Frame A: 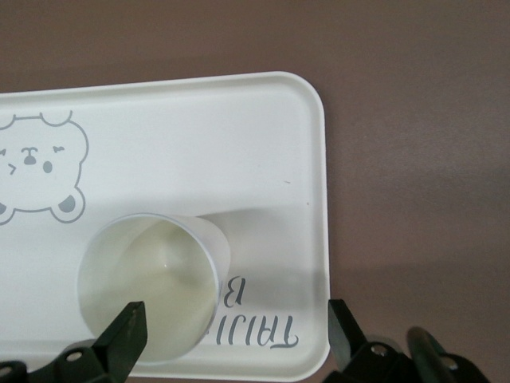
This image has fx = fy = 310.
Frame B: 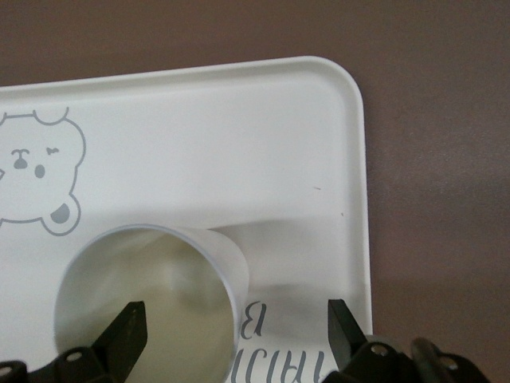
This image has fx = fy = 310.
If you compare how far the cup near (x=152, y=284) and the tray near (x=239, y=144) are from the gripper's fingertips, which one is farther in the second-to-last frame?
tray
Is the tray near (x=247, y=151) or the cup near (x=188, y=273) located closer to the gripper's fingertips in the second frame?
cup
